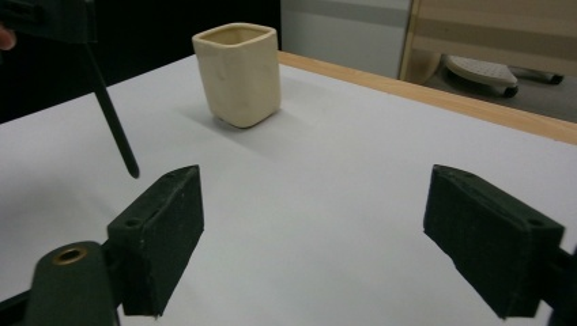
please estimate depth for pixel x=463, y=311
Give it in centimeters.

19.3 centimeters

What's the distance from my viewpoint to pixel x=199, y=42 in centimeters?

32.9 centimeters

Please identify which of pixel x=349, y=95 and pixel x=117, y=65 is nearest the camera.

Pixel x=349, y=95

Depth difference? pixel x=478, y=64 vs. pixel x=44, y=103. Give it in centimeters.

86.5 centimeters

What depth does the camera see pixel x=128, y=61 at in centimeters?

94.8 centimeters

